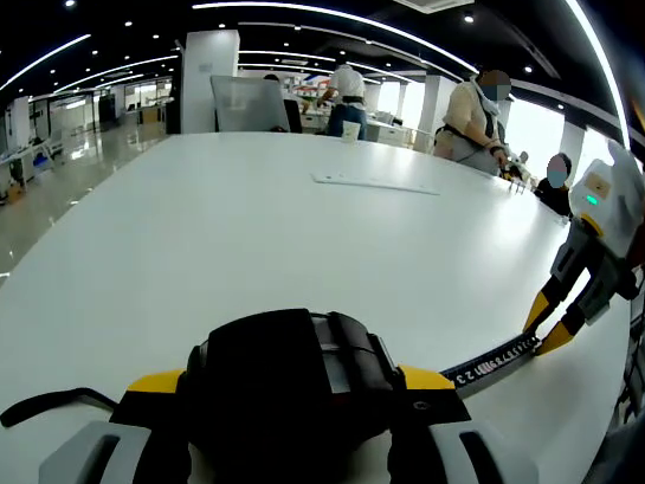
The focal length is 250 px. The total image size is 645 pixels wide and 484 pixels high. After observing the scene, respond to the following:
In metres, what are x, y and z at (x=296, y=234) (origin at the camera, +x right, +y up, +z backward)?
(-0.031, 0.008, -0.297)

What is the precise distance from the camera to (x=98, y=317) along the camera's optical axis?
0.456ft

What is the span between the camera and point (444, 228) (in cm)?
39.2

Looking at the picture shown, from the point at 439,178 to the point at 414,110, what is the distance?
5.70m

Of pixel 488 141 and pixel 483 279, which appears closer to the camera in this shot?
pixel 483 279

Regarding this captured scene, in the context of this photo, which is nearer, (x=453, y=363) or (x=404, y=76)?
(x=453, y=363)

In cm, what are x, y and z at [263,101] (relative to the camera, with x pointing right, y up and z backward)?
(-27.1, 69.6, -107.2)

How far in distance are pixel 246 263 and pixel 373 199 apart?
28.4 centimetres

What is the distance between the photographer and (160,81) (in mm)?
3570

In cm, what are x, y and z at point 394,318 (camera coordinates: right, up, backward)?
(6.4, -6.5, -20.5)

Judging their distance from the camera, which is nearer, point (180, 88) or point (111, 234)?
point (111, 234)

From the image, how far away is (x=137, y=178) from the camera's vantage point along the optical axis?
0.41 meters

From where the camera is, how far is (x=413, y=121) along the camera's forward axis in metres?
5.25

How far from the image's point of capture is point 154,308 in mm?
166

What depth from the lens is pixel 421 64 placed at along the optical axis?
417.7 centimetres

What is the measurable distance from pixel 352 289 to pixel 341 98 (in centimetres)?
235.8

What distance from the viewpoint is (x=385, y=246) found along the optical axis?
1.004ft

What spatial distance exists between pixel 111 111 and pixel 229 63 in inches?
116.09

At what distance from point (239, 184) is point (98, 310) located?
12.58 inches

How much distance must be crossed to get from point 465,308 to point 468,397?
0.11 metres

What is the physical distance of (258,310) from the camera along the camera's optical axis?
0.19m

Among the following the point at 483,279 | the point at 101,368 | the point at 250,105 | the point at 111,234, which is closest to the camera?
the point at 101,368

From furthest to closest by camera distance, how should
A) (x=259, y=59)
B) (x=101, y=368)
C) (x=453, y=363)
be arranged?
(x=259, y=59) → (x=453, y=363) → (x=101, y=368)
